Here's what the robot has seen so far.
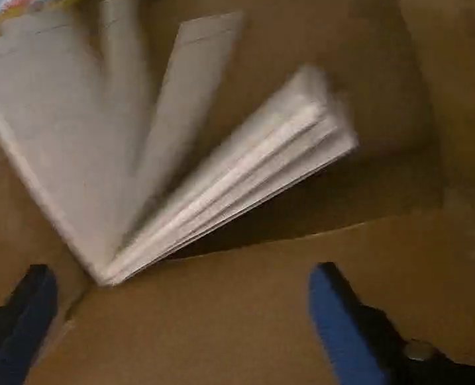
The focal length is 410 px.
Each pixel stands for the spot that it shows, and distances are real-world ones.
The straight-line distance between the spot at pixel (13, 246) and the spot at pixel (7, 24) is 12.5 cm.
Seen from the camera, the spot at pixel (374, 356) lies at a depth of 8.0 cm.
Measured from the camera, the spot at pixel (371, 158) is 20.5 cm away.
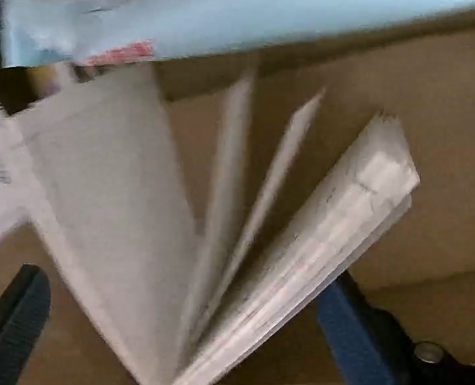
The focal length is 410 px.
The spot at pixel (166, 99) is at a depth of 16.3 cm.
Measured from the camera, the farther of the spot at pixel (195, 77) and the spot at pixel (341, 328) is the spot at pixel (195, 77).
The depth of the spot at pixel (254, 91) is 15.7 cm.
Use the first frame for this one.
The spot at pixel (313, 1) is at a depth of 17.1 cm.
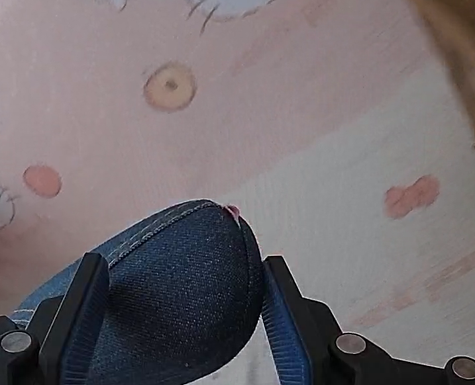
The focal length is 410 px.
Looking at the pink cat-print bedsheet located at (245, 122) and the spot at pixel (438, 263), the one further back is the pink cat-print bedsheet located at (245, 122).
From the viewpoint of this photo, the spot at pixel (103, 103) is 52.8 cm away.
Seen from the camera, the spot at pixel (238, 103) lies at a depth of 51.4 cm.
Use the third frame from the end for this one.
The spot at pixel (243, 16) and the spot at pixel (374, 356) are 15.7 cm apart.
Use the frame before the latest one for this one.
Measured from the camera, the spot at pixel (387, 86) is 14.9 cm away.
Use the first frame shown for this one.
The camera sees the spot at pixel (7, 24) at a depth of 17.0 cm.
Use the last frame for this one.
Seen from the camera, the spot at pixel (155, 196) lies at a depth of 60.9 cm.
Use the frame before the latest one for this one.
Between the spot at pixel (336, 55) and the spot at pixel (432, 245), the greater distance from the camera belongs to the spot at pixel (432, 245).
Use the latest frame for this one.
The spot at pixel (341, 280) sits 39.3 cm from the camera.
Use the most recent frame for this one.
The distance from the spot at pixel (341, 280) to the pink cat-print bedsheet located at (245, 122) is 24.2 cm.
